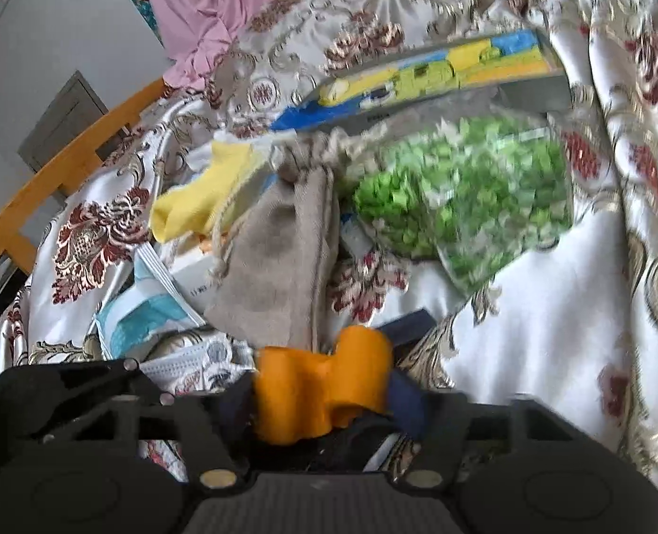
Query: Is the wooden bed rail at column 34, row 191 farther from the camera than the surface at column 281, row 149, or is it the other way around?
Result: the wooden bed rail at column 34, row 191
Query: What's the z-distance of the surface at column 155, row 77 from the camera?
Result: approximately 120.7 centimetres
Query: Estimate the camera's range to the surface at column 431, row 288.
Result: approximately 20.7 centimetres
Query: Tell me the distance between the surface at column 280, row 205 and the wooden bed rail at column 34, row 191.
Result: approximately 62.1 centimetres
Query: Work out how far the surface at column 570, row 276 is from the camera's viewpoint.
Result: approximately 14.1 centimetres
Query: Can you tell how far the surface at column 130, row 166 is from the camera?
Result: approximately 44.3 centimetres
